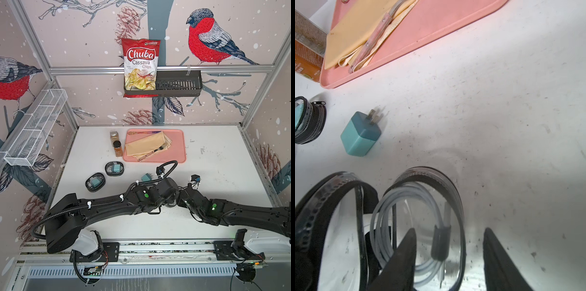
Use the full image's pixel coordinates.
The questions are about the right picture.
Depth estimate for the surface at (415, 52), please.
~0.241 metres
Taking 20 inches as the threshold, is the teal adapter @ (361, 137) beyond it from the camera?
No
